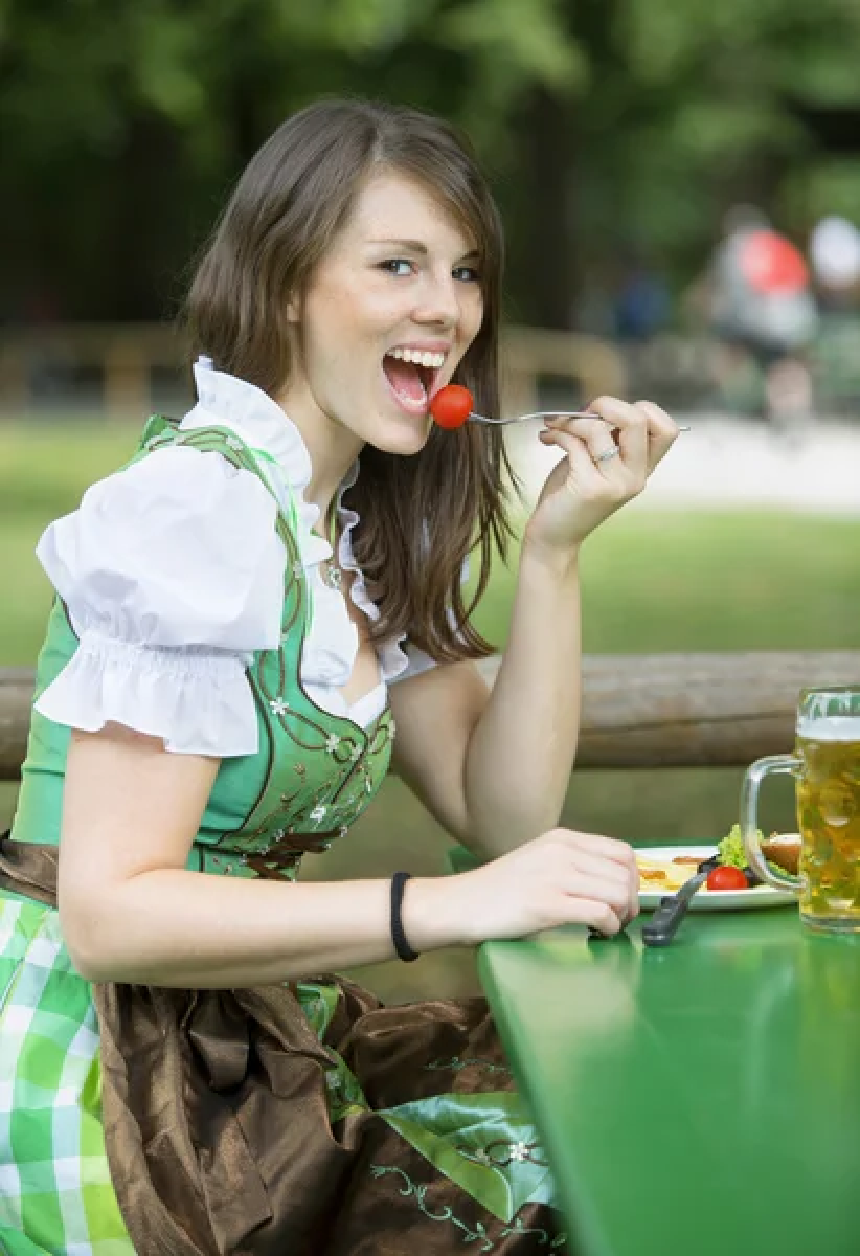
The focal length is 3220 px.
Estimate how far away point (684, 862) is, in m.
1.912
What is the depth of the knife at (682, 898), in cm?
185.6
